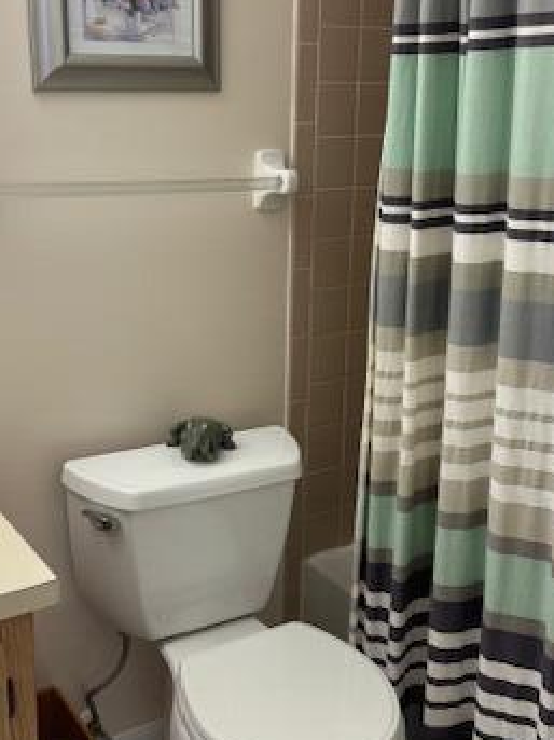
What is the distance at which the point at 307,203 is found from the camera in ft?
6.80

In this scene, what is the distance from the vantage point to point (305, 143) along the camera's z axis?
2.03 meters

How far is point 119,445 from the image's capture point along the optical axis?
6.47 feet

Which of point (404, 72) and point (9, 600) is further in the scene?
point (404, 72)

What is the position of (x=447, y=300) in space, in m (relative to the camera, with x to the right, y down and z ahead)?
(0.31, -0.13, 1.75)

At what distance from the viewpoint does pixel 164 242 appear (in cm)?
191

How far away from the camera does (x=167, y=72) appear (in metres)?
1.82

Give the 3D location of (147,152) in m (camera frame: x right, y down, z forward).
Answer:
(-0.25, -0.42, 1.85)

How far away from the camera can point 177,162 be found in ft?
6.19

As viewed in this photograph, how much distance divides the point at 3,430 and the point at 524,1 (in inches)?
46.4

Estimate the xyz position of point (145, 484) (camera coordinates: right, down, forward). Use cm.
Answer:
(-24, 21, 178)

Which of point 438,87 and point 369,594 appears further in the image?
point 369,594

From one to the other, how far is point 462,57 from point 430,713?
1200mm

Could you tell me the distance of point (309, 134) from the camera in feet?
6.66

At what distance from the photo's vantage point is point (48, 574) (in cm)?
134

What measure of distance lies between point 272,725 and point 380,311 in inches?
29.2

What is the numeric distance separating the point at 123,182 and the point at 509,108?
73 centimetres

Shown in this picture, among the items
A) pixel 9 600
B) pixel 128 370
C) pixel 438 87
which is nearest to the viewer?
pixel 9 600

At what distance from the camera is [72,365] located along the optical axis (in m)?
1.88

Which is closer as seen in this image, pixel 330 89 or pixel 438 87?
pixel 438 87

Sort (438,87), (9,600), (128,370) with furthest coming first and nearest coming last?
(128,370) → (438,87) → (9,600)

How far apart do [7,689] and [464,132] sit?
1.10m

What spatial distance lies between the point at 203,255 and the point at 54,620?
803 mm
